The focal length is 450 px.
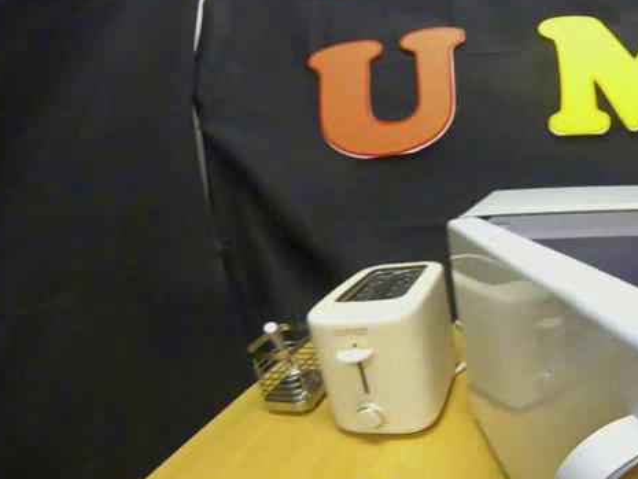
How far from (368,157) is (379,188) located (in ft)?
0.233

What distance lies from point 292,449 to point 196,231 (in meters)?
0.566

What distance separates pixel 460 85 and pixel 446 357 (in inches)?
21.53

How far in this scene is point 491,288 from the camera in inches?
10.28

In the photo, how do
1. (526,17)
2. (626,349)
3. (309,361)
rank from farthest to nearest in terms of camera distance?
1. (526,17)
2. (309,361)
3. (626,349)

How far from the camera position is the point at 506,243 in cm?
25.8

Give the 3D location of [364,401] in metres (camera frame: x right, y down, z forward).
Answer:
(0.038, 0.182, 0.412)

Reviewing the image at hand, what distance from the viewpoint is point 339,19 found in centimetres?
79.7

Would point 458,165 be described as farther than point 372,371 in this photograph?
Yes

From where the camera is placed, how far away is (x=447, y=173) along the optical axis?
754mm

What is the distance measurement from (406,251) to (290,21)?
0.608 meters

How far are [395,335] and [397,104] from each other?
0.541 meters

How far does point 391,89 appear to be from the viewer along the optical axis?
0.774m

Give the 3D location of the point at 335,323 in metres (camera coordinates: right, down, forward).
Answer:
(0.014, 0.089, 0.412)

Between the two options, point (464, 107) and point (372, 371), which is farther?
point (464, 107)

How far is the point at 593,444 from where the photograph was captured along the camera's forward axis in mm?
105

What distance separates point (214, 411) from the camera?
855mm

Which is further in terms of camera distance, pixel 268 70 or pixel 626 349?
pixel 268 70

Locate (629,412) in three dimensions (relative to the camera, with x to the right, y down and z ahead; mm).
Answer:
(100, 66, 107)

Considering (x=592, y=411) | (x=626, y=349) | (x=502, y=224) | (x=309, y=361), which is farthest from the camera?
(x=309, y=361)

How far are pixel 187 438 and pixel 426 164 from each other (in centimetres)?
76.7

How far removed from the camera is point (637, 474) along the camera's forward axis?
0.299 feet

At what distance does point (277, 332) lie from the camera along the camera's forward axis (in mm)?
511
